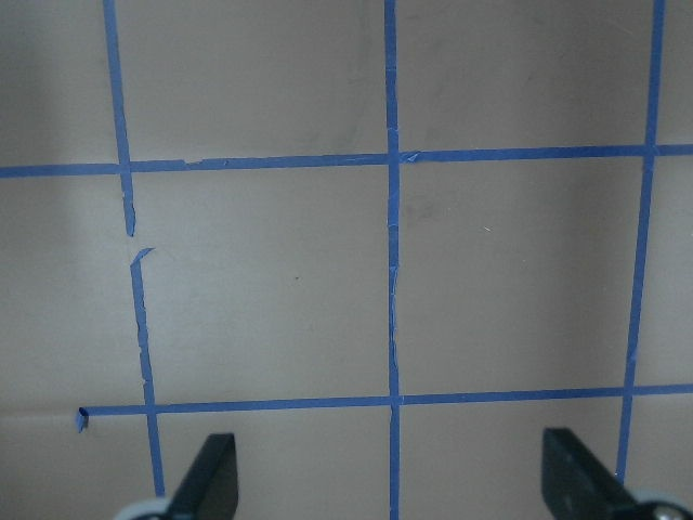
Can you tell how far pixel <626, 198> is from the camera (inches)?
The depth is 18.5 inches.

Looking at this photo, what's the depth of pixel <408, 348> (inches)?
19.6 inches or so.

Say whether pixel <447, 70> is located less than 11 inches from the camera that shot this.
no

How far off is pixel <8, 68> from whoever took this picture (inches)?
Its depth is about 17.1 inches.

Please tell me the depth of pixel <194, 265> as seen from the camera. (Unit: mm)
It's roughly 476 millimetres from the lens.

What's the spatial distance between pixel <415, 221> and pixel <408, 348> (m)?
Roughly 0.126 metres in a straight line.

